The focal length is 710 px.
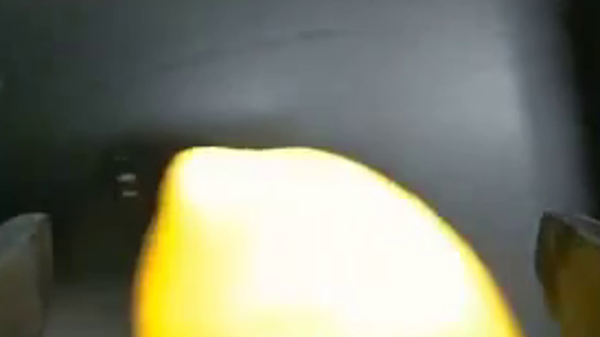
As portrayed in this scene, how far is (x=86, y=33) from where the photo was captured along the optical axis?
122 millimetres

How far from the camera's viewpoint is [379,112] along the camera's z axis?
0.14 meters

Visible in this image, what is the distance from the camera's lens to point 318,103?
0.447 feet

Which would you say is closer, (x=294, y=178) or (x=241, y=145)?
(x=294, y=178)

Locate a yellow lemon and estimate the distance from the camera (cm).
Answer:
[327,329], 9.7 cm

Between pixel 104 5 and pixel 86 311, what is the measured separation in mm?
55

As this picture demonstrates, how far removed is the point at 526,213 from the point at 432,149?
2.6 centimetres

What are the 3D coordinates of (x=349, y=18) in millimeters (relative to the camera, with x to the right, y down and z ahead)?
(9, -29, 136)

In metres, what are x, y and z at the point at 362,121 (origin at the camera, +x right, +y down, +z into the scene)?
(0.012, -0.009, 0.139)

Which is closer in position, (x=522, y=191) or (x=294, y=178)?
(x=294, y=178)

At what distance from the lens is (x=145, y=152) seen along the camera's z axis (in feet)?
0.42

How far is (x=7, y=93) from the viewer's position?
0.391 ft

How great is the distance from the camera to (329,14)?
0.441ft

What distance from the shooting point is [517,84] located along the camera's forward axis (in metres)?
0.15

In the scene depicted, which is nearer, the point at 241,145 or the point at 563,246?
the point at 563,246

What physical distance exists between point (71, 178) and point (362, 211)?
0.181 ft

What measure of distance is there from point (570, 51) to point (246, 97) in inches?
2.71

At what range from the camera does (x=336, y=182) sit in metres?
0.10
